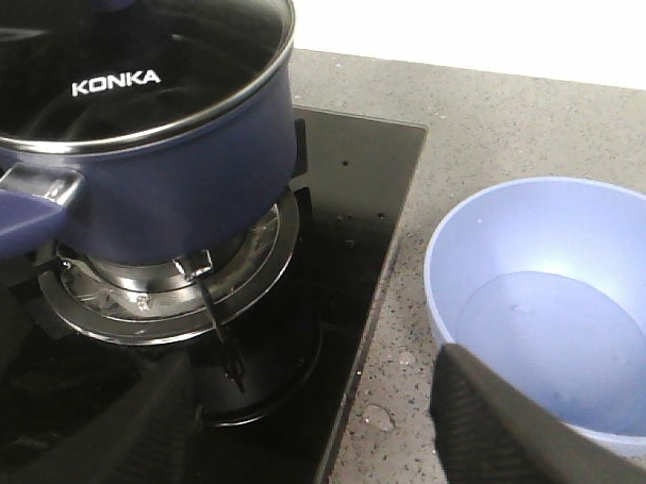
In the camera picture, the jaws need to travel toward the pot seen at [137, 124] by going up.
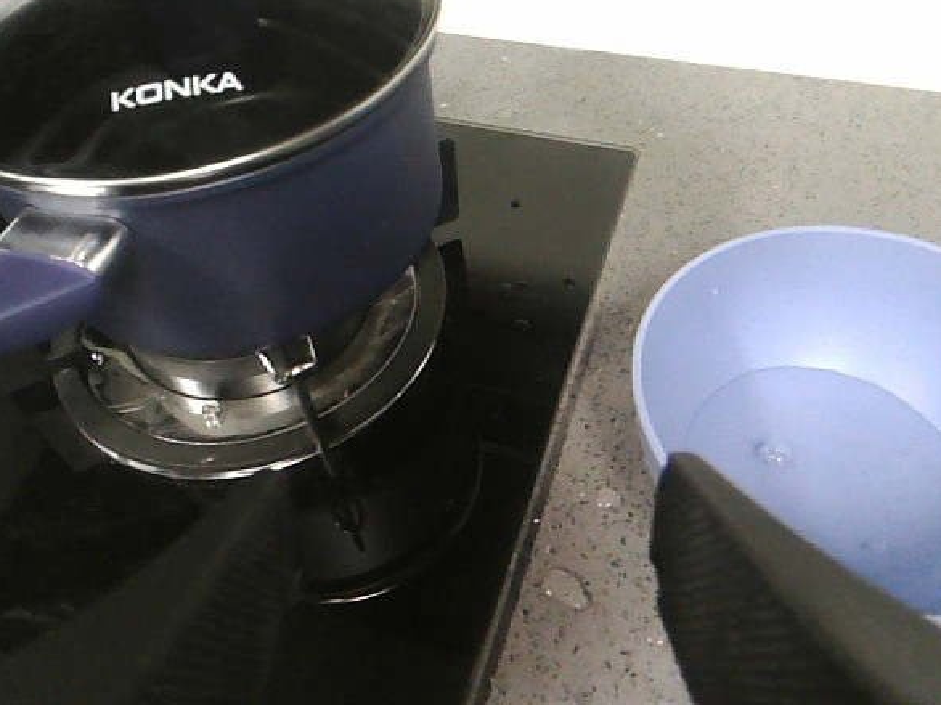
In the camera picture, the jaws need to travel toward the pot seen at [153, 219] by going up.
